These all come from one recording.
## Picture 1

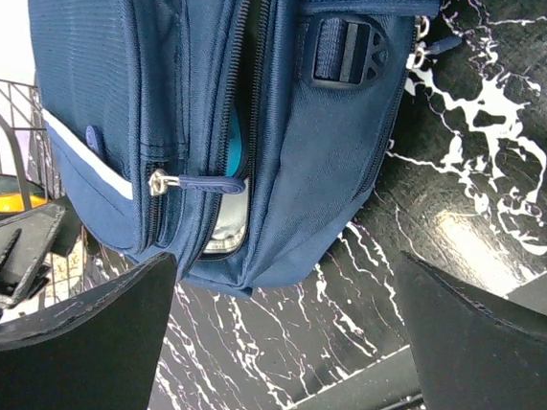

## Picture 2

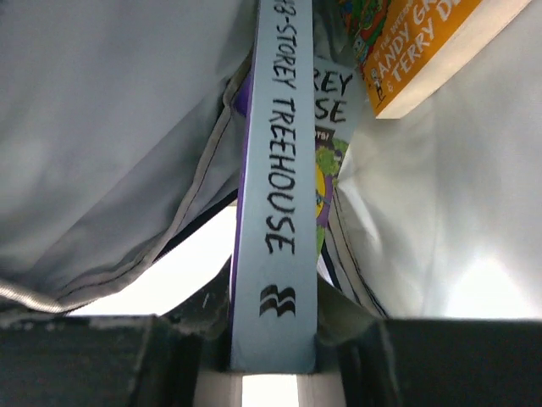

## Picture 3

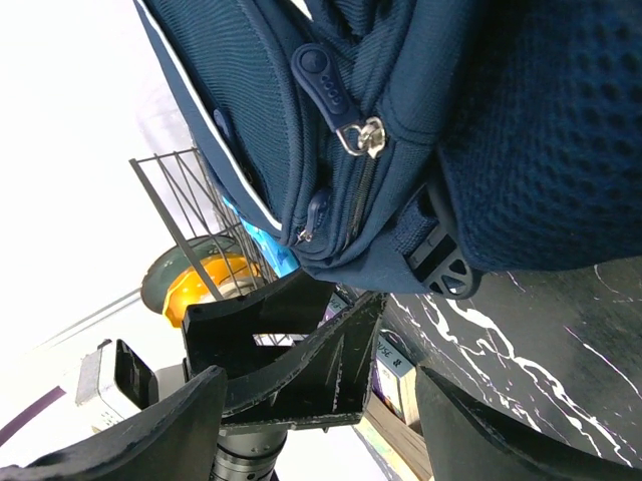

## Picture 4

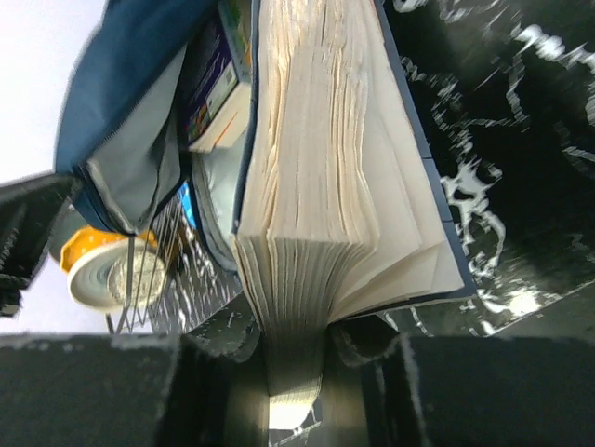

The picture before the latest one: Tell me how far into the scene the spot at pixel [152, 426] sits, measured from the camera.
2.0 in.
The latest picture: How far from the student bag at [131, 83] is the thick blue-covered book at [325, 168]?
roughly 7.9 in
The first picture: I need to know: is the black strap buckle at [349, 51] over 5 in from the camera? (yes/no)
Yes
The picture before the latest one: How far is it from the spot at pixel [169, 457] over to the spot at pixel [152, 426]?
I'd say 0.6 in.
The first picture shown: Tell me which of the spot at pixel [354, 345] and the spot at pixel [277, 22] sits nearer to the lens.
Should be the spot at pixel [277, 22].
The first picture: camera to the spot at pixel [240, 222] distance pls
Somewhere near 9.4 in.
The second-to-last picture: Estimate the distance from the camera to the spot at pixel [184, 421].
The depth is 2.4 in.
